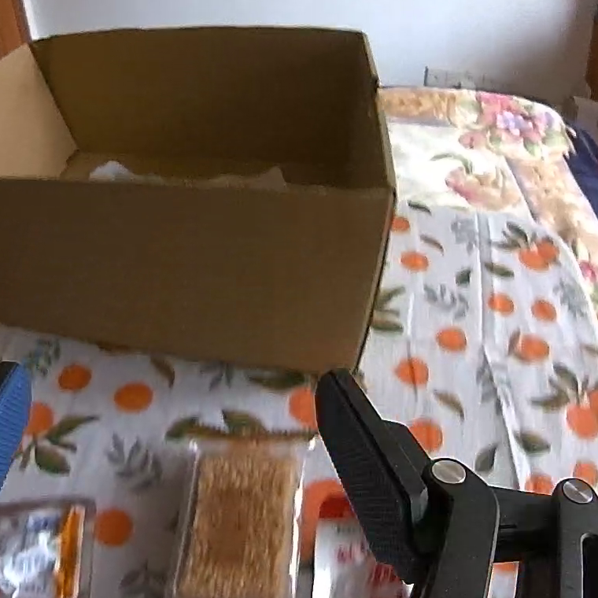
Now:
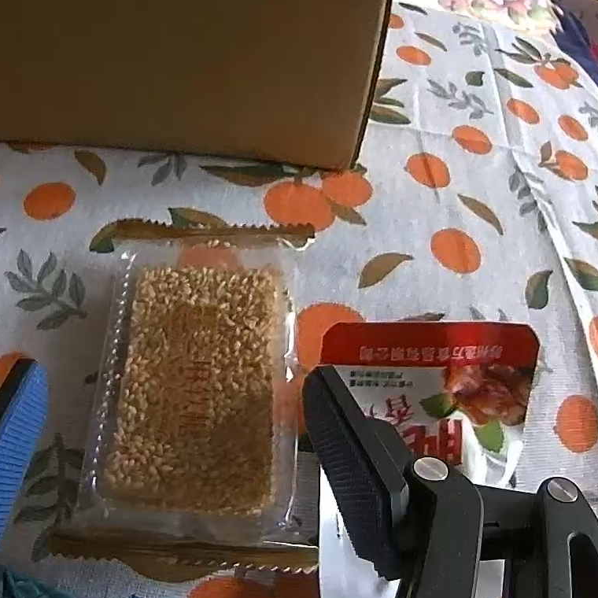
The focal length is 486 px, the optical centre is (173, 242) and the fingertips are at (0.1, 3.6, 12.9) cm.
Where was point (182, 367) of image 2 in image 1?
[230, 523]
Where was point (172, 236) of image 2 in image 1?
[224, 437]
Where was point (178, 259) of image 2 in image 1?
[228, 453]
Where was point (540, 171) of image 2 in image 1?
[505, 359]
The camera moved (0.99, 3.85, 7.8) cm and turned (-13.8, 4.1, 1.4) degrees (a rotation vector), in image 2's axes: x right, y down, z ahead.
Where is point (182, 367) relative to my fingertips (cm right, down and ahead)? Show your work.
In image 1: (230, 523)
Lens distortion: too large to triangulate
Depth ≈ 11.5 cm
Right of the camera = (x − centre x) × depth ÷ focal length = (182 − 173) × 11.5 ÷ 486 = 0.2 cm
Down from the camera = (y − centre y) × depth ÷ focal length = (367 − 242) × 11.5 ÷ 486 = 3.0 cm
From the fingertips = (right, down, depth) − fingertips = (0.2, 3.0, 11.5) − (0.1, 3.6, 12.9) = (0.1, -0.6, -1.4) cm
Would the fingertips close on that exact spot? yes
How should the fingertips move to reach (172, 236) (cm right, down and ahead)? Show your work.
In image 1: (224, 437)
Lens distortion: too large to triangulate
Depth ≈ 14.6 cm
Right of the camera = (x − centre x) × depth ÷ focal length = (172 − 173) × 14.6 ÷ 486 = 0.0 cm
Down from the camera = (y − centre y) × depth ÷ focal length = (236 − 242) × 14.6 ÷ 486 = -0.2 cm
From the fingertips = (right, down, depth) − fingertips = (0.0, -0.2, 14.6) − (0.1, 3.6, 12.9) = (-0.1, -3.8, 1.7) cm
Would the fingertips close on that exact spot? no
